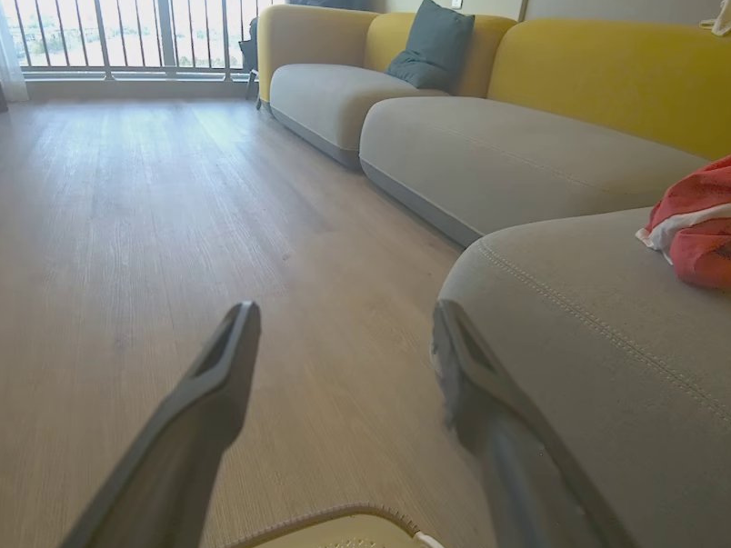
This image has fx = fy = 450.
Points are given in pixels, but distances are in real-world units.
The straight-line distance between the spot at (601, 344) and the spot at (709, 435) is 4.7 inches.
The spot at (725, 471) has a depth from the camera of 14.3 inches.
The spot at (97, 221) lies at roughly 54.4 inches from the camera.
Relative to the camera, the spot at (601, 344) sits at a depth of 18.4 inches.
The z-distance from the camera to the spot at (709, 435) is 14.8 inches.
The spot at (318, 30) lies at roughly 101.9 inches from the camera.
